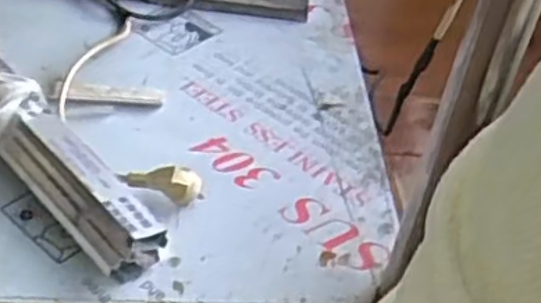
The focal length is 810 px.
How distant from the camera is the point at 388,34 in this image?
159.9 centimetres

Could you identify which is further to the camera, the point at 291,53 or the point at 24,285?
the point at 291,53

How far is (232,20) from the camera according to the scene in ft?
3.625

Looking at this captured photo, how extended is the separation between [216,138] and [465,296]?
74.2 cm

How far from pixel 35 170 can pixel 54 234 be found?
7.3 cm

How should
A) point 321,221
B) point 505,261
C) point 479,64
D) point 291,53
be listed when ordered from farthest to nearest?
point 291,53
point 321,221
point 479,64
point 505,261

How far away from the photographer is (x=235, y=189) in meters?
0.848

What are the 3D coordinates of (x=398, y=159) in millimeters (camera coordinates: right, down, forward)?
(190, 11, 1212)

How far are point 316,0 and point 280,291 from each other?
557 millimetres

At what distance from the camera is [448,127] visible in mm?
603

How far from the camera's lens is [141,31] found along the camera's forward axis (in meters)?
1.070

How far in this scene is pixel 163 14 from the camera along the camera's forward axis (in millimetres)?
1102

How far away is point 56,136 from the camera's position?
32.31 inches

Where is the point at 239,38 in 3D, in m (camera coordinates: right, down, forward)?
(-0.041, -0.152, 1.080)

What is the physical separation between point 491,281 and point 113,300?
596 millimetres

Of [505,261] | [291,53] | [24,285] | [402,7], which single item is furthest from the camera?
[402,7]

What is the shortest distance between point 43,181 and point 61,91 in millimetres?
164

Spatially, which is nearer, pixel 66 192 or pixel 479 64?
pixel 479 64

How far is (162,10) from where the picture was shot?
110.4cm

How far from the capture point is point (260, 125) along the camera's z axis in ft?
3.075

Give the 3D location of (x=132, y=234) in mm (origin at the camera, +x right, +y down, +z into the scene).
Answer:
(-125, 75, 735)

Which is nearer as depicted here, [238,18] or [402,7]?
[238,18]

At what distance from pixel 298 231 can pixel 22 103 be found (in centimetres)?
31.7
